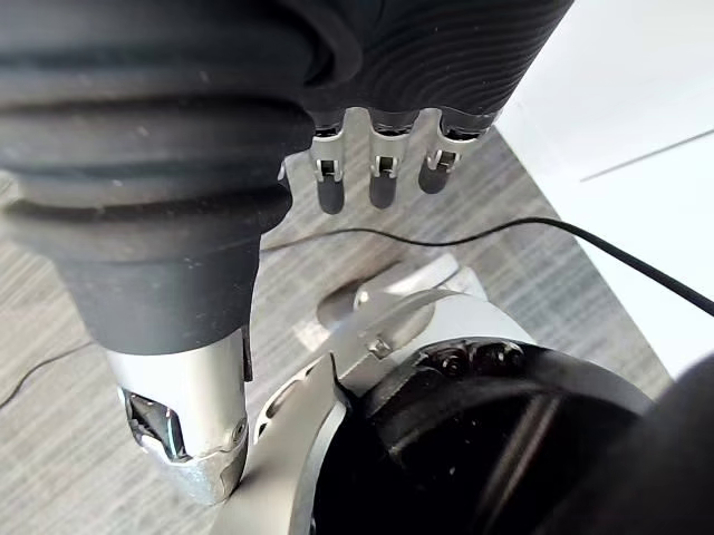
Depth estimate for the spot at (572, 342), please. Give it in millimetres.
Around 651 millimetres.
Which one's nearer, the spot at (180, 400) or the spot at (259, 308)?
The spot at (180, 400).
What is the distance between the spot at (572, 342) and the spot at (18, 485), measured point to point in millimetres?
Around 1123 millimetres.
